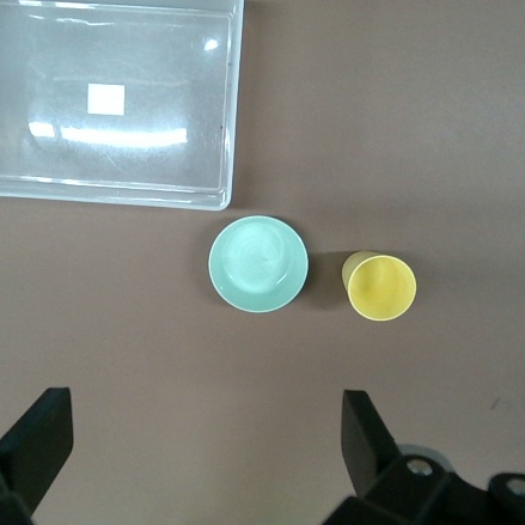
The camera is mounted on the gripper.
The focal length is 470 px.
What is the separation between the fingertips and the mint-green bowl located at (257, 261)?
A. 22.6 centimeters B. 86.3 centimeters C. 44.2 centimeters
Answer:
C. 44.2 centimeters
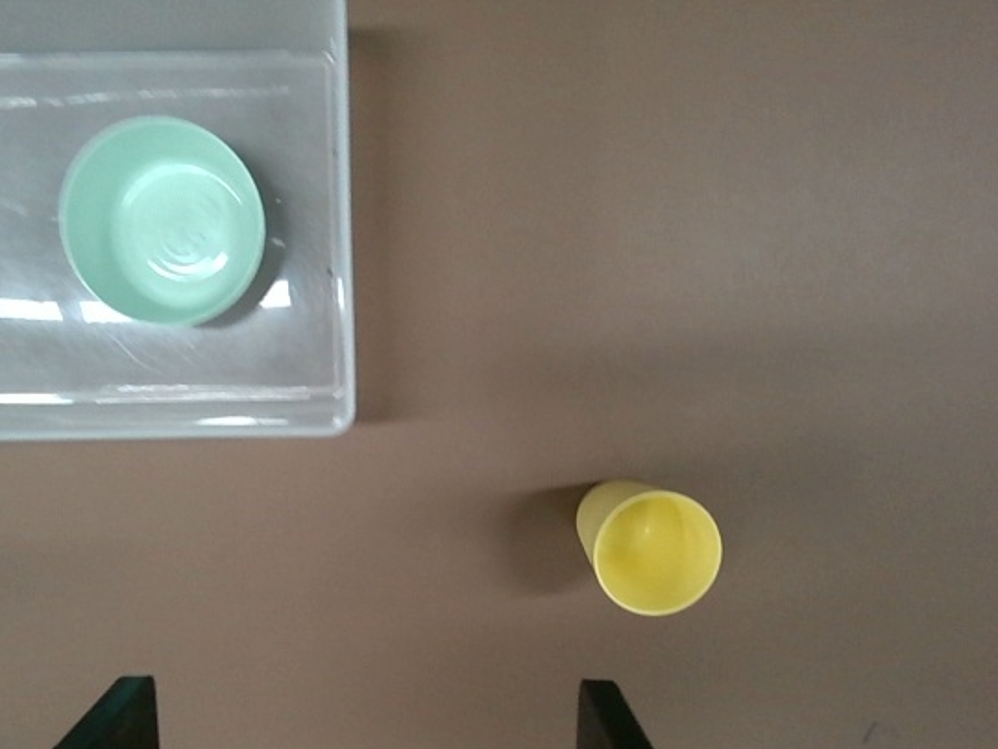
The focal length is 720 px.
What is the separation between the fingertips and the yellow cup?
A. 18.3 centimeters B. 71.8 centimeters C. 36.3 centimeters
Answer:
C. 36.3 centimeters
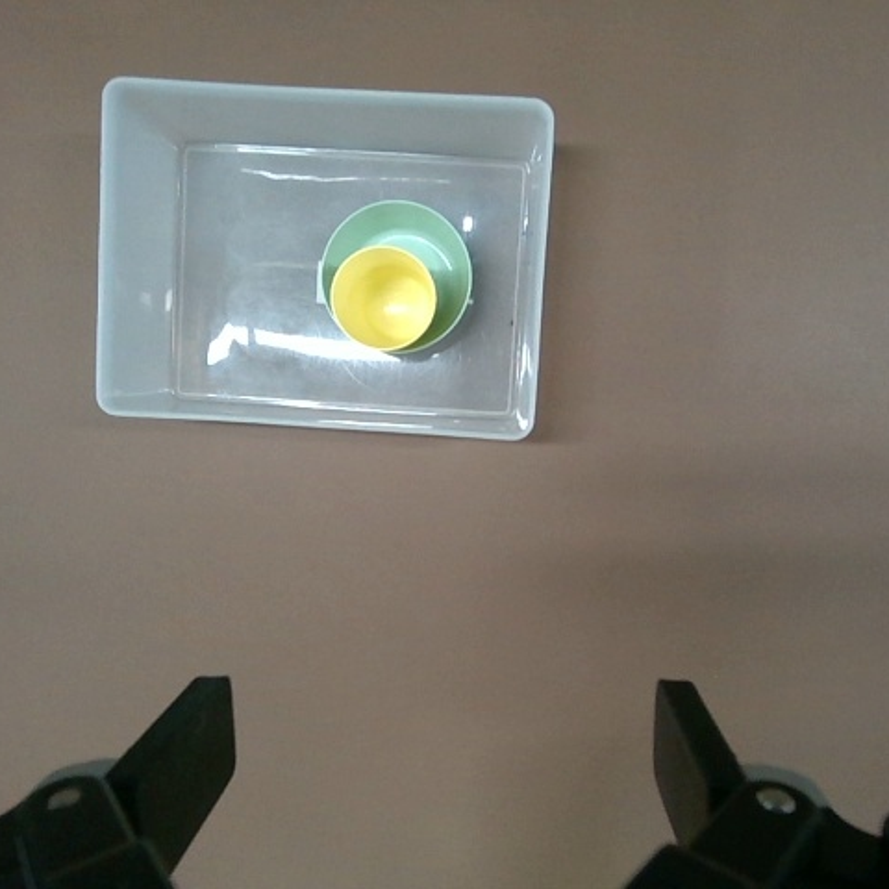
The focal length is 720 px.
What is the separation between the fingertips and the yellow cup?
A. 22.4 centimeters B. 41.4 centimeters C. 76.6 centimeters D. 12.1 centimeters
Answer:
B. 41.4 centimeters
